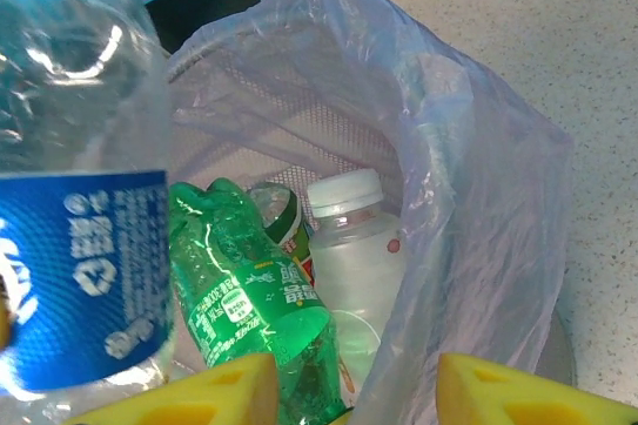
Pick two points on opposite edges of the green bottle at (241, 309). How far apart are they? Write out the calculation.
True span ≈ 5.8 cm
Edge pixels: (195, 342), (300, 270)
Span in the image = √((300 − 195)² + (342 − 270)²) = 127 px
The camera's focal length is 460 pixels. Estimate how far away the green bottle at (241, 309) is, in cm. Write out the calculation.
Distance = focal length × true span / span in the image = 460 × 5.8 / 127 = 21.0 cm
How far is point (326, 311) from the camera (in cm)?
21.6
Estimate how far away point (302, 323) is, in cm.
20.4
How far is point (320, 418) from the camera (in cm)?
19.9
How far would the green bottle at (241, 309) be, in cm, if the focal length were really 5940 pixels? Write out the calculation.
Distance = focal length × true span / span in the image = 5940 × 5.8 / 127 = 271.3 cm
